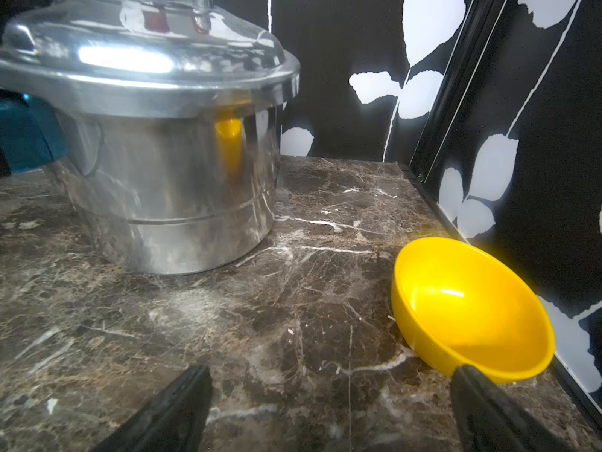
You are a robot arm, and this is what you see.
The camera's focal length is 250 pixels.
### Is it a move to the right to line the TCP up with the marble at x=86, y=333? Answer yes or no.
No.

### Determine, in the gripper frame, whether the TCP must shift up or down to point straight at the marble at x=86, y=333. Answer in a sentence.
In the gripper's frame, the vertical direction toward the marble at x=86, y=333 is down.

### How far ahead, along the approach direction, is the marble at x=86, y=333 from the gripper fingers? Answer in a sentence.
Along the gripper's pointing direction, the marble at x=86, y=333 lies ahead of the fingertips by 6.7 cm.

